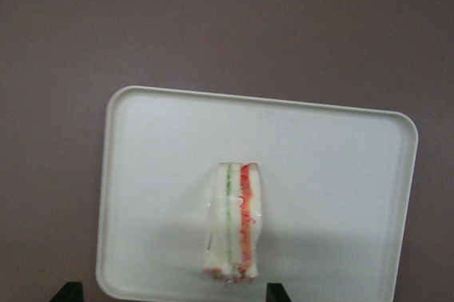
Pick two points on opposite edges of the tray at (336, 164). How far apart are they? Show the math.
Actual span ≈ 37.9 cm
Edge pixels: (102, 189), (405, 219)
Apparent span = √((405 - 102)² + (219 - 189)²) = 304 px
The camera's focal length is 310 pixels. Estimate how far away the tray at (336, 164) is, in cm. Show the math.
Depth = focal length × actual span / apparent span = 310 × 37.9 / 304 = 38.6 cm
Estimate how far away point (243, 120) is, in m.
0.374
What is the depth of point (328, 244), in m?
0.386
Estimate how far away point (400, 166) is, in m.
0.379
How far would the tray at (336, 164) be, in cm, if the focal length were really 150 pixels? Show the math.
Depth = focal length × actual span / apparent span = 150 × 37.9 / 304 = 18.7 cm
